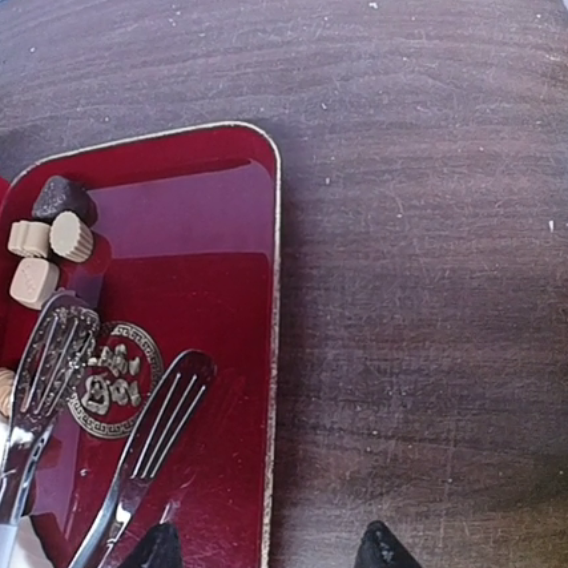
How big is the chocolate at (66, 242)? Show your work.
True size ≈ 2.1 cm
Edge pixels: (55, 254), (85, 224)
Size in the image = sqrt((85 - 55)^2 + (254 - 224)^2) = 42 px
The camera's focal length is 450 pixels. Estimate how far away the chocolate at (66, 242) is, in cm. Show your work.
Depth = focal length * true size / size in the image = 450 * 2.1 / 42 = 22.5 cm
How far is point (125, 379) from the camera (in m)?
0.199
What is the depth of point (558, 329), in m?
0.160
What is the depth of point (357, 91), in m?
0.217
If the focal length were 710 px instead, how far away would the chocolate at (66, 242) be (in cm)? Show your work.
Depth = focal length * true size / size in the image = 710 * 2.1 / 42 = 35.5 cm
